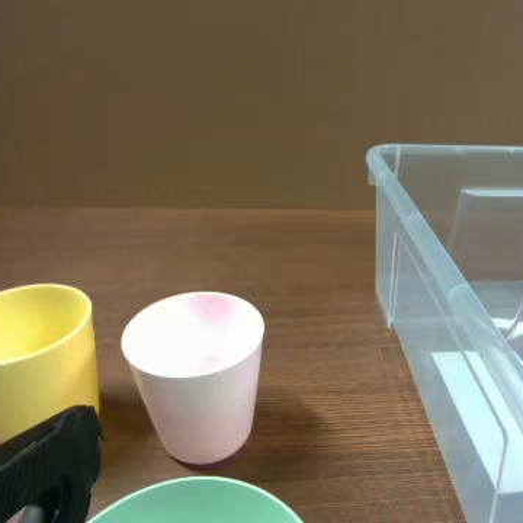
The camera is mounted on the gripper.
### If the arm on the image's right takes whichever of the two is further right, which does it take, the white cup at 193,336 or the yellow cup at 13,342?
the white cup

### Rotate this picture by 180°. Which side is the white cup at 193,336 on relative to the yellow cup at 13,342, right or left?
left

